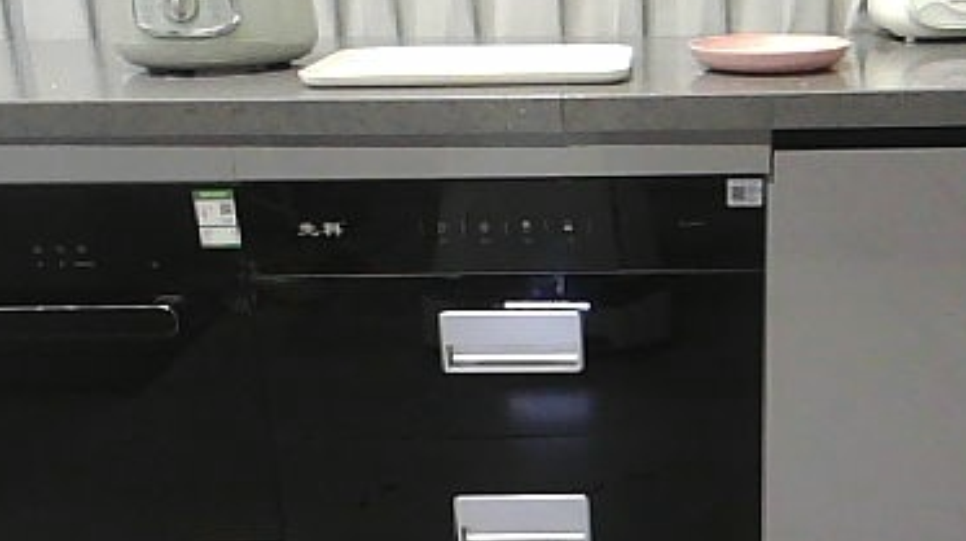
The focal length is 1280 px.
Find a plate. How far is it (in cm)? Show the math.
Pixel: (736, 53)
Edges: (692, 54), (842, 54)
Apparent span = 842 - 692 = 150 px
Actual span ≈ 17.4 cm
Depth = focal length · actual span / apparent span = 1280 · 17.4 / 150 = 148.5 cm
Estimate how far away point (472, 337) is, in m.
1.481
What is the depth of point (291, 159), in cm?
140.3
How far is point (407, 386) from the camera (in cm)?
150.4
